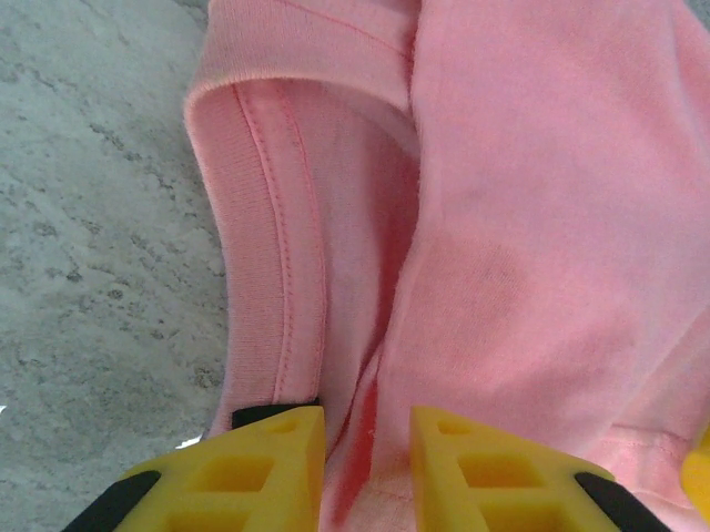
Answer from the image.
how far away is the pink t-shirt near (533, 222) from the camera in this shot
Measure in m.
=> The camera is 0.104 m from the pink t-shirt near (533, 222).
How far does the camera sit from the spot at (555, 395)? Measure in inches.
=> The spot at (555, 395) sits about 4.4 in away.
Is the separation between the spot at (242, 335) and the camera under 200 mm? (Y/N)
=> Y
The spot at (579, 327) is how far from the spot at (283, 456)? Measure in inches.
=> 3.2 in
